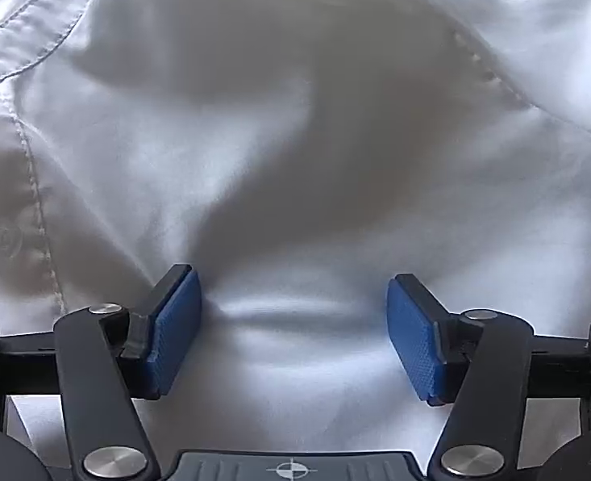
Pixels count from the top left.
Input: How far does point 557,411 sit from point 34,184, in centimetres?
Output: Roughly 14.6 centimetres in a straight line.
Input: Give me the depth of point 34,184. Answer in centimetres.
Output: About 15.4 centimetres from the camera.
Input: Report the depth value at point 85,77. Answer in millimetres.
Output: Roughly 177 millimetres.
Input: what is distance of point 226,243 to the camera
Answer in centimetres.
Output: Around 15.6 centimetres.
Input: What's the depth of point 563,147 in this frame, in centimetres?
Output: It's roughly 17.4 centimetres from the lens.
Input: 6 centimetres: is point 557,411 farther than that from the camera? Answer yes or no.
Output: yes
